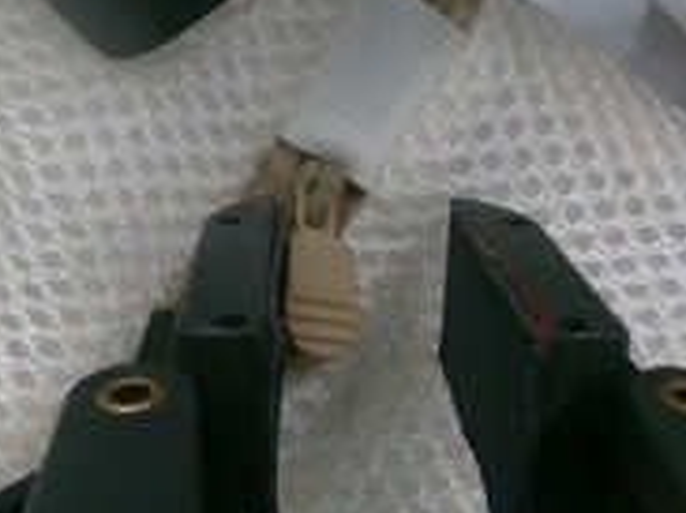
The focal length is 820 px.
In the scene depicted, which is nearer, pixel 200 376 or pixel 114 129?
pixel 200 376

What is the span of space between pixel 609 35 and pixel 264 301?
140mm

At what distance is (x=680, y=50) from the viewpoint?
0.19m

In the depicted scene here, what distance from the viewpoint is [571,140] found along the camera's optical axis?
0.450 ft

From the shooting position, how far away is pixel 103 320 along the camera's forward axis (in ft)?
0.43

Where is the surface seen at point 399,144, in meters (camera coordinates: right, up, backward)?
(0.009, 0.019, -0.135)

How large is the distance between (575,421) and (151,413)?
0.124 feet

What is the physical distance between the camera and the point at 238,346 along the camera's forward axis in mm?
75

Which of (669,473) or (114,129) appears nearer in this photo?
(669,473)

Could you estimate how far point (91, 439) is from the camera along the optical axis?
0.06 meters

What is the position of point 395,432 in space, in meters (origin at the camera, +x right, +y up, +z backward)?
(0.007, -0.026, -0.122)

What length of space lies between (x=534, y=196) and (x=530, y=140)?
0.01 meters

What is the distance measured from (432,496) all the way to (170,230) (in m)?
0.06

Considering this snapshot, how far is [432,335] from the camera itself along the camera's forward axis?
0.12 m

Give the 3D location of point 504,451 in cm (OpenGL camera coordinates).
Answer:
(1.6, -1.9, -8.3)

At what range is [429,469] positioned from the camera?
0.12 meters

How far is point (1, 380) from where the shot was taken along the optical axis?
12.8 centimetres

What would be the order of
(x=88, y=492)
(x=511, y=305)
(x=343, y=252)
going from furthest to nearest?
1. (x=343, y=252)
2. (x=511, y=305)
3. (x=88, y=492)

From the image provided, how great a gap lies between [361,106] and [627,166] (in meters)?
0.04

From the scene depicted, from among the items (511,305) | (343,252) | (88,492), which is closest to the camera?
(88,492)

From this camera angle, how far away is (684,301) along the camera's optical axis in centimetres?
12.3

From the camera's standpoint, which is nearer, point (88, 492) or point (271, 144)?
point (88, 492)

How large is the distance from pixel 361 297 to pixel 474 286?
0.03m
